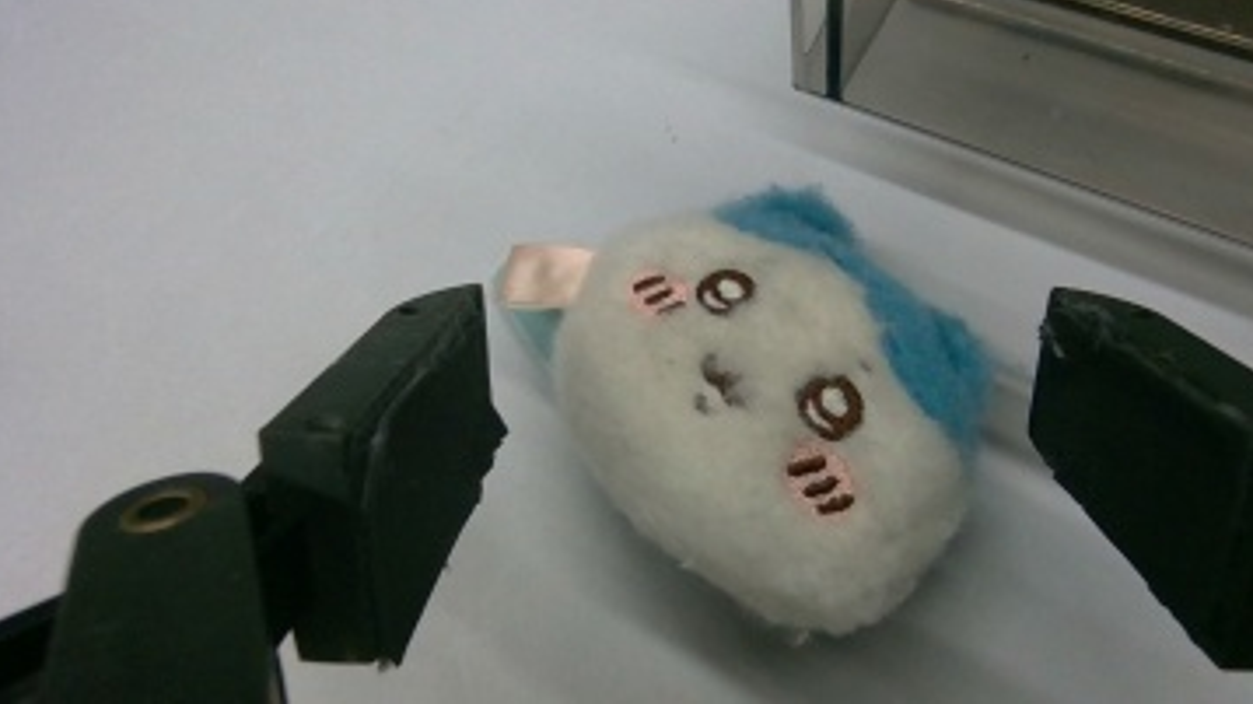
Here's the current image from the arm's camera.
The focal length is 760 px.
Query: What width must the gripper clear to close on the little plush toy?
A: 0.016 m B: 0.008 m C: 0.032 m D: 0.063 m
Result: D
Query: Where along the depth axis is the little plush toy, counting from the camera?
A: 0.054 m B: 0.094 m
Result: B
